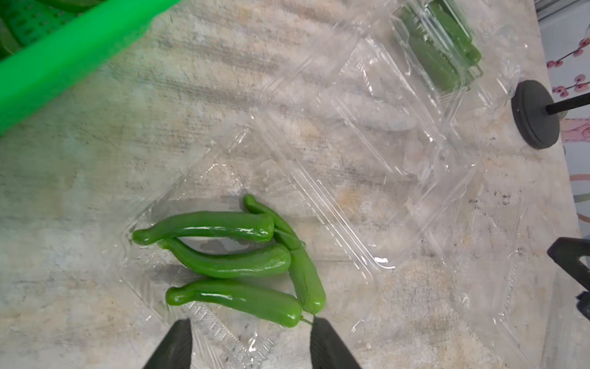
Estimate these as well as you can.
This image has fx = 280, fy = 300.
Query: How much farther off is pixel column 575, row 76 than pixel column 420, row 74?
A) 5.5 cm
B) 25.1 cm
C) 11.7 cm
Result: B
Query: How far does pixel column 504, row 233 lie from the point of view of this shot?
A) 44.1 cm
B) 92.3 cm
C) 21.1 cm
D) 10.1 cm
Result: A
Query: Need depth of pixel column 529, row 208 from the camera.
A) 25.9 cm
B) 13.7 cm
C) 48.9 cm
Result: C
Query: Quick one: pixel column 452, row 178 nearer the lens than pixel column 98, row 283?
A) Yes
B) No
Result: B
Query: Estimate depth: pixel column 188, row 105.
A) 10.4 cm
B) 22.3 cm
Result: B
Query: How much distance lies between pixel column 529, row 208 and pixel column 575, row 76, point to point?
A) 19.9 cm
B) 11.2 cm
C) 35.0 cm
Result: C
